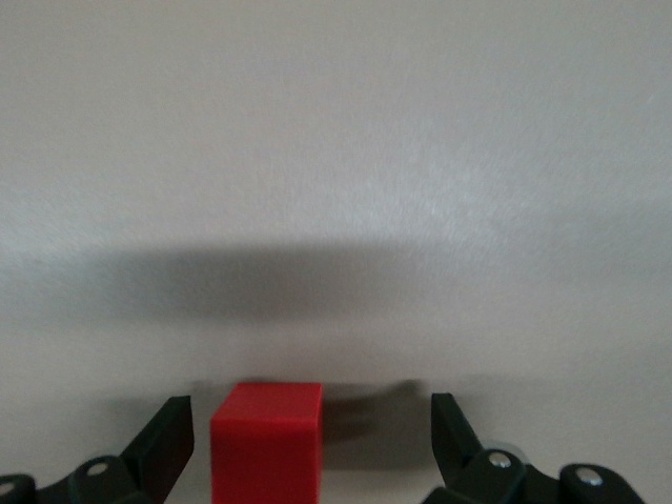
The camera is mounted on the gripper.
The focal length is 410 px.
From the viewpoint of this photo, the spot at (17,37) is 158 mm away.
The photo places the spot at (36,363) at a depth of 160 mm.
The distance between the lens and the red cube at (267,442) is 130 mm.
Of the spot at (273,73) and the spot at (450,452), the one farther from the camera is the spot at (273,73).
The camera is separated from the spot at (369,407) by 160 mm.
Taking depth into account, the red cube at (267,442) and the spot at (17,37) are 178 mm apart.
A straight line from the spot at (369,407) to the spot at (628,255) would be 118 mm long.
